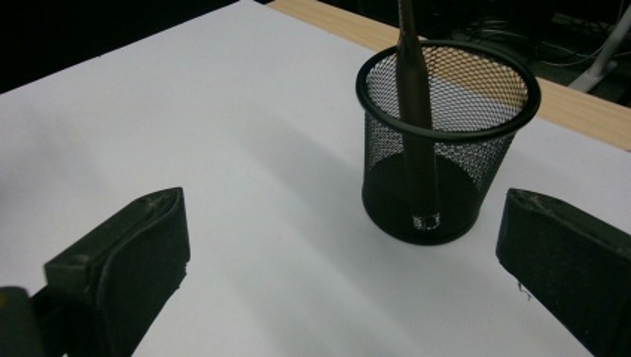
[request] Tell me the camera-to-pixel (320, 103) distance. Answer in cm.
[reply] 32.7 centimeters
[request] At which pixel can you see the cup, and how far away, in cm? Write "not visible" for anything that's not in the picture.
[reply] (476, 174), 17.1 centimeters
